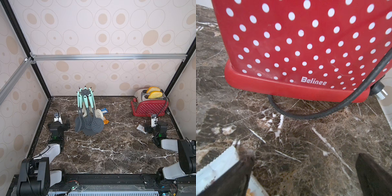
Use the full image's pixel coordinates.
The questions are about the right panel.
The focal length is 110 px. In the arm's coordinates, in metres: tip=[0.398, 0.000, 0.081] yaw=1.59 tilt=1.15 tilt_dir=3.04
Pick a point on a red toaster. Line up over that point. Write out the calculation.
Red toaster: pixel (301, 42)
Spot straight below the gripper: (292, 170)
Offset right in the image ≈ -0.018 m (measured parallel to the ground, though from here the point appears right of the landing spot)
Offset up in the image ≈ 0.104 m
Image right, in the arm's axes = (cos(yaw), sin(yaw)) = (cos(1.59), sin(1.59)) = (-0.019, 1.000)
Image up, in the arm's axes = (-sin(yaw), cos(yaw)) = (-1.000, -0.019)
Move = offset right × image right + offset up × image up = -0.018 × (-0.019, 1.000) + 0.104 × (-1.000, -0.019) = (-0.104, -0.020) m
Target = tip + move = (0.398, 0.000) + (-0.104, -0.020) = (0.294, -0.020) m
Length of the move = √((-0.104)² + (-0.020)²) = 0.106 m
Lined up to begin with (within 0.02 m)? 0.106 ≥ 0.02, so no
